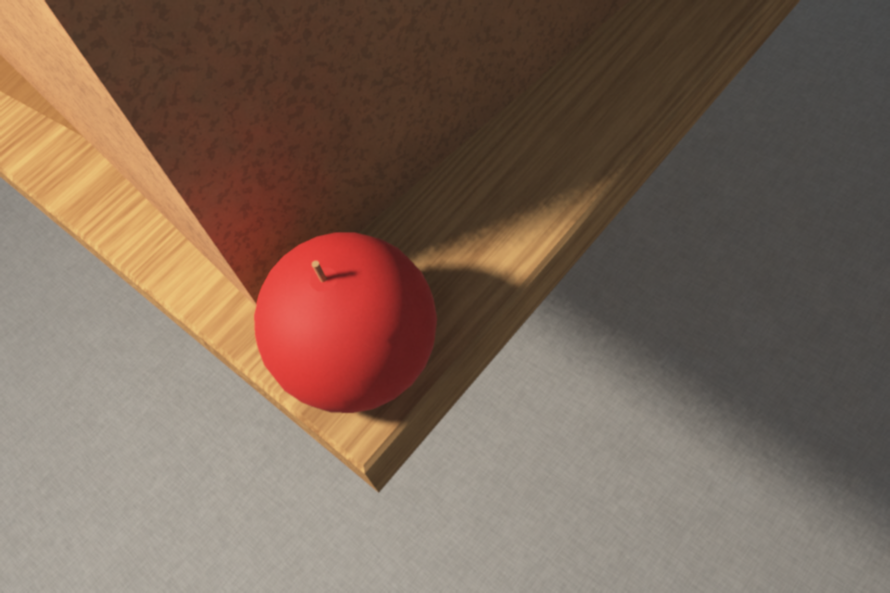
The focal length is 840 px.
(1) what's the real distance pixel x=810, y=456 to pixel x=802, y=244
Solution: Around 11.3 inches, point to point.
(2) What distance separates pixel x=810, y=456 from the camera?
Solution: Depth: 37.2 inches.
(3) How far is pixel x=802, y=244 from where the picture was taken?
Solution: Roughly 42.6 inches.
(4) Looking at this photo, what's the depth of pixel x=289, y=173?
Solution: Looks like 12.7 inches.
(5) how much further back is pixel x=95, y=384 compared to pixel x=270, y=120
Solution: Roughly 33.0 inches farther from the camera.
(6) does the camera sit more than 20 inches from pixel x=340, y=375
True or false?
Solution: False.
